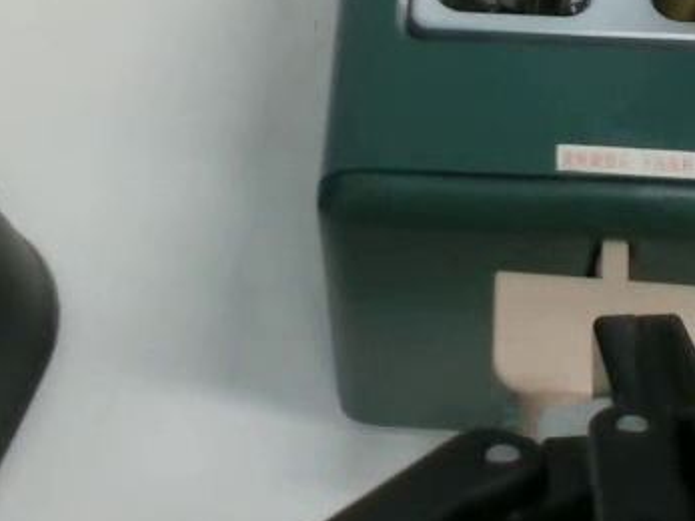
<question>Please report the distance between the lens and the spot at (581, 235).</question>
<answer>26.2 cm</answer>
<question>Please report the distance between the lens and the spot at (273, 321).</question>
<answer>42.5 cm</answer>
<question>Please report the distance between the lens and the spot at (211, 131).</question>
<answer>45.8 cm</answer>
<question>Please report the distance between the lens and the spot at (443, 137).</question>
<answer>26.3 cm</answer>
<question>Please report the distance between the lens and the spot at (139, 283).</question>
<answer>43.3 cm</answer>
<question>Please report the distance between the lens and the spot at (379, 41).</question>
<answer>27.4 cm</answer>
